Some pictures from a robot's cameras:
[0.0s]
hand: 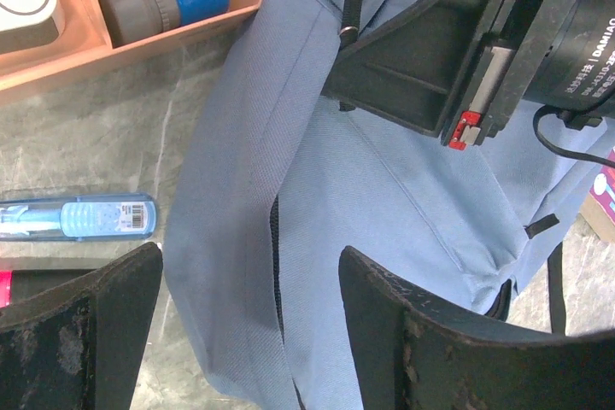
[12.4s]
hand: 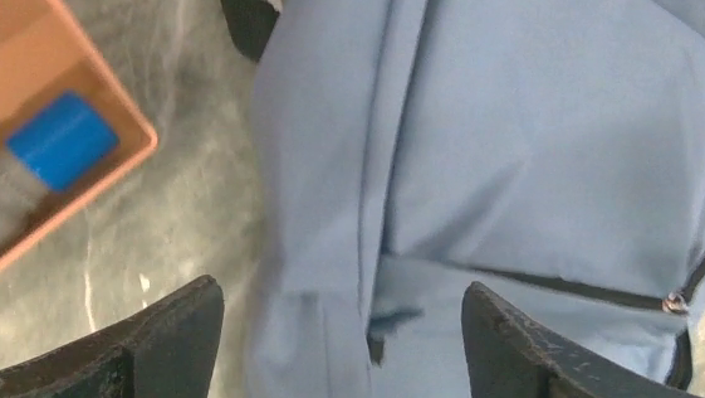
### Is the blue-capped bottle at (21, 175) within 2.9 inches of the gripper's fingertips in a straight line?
no

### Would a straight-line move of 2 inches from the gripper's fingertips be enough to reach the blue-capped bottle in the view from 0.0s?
no

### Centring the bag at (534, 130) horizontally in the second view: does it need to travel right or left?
left

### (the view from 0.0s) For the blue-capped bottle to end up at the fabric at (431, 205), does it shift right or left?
right

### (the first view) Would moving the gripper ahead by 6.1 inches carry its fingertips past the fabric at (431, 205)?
yes

